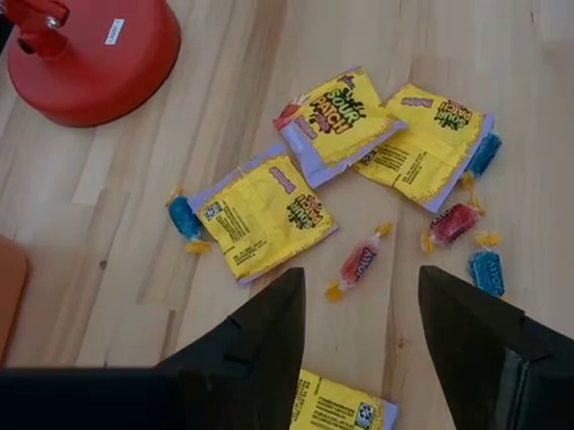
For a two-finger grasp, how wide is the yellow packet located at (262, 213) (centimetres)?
Approximately 7 centimetres.
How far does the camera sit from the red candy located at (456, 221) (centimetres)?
Somewhere near 25 centimetres.
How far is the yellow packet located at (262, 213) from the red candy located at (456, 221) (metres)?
0.13 metres or so.
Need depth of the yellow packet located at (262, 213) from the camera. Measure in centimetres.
Depth: 26 centimetres.
